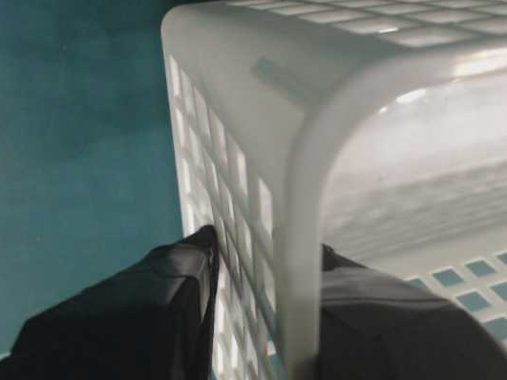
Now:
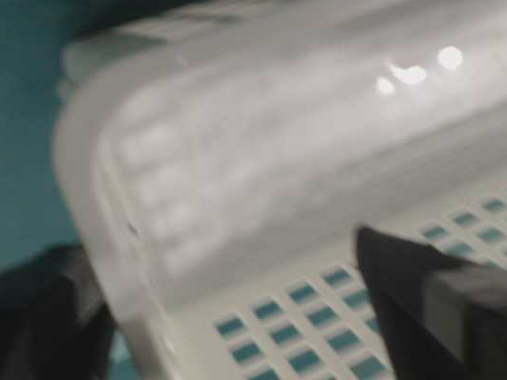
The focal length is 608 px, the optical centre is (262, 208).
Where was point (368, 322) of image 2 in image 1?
hidden
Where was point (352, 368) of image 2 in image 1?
out of view
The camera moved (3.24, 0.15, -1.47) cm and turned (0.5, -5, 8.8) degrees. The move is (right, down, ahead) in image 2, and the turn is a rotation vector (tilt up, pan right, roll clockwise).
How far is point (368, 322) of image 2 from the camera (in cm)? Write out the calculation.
Same point in image 1: hidden, so can't triangulate
Depth by eye ≈ 22.0 cm
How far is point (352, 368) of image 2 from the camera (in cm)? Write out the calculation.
Same point in image 1: out of view, so can't triangulate
Depth by eye ≈ 20.5 cm
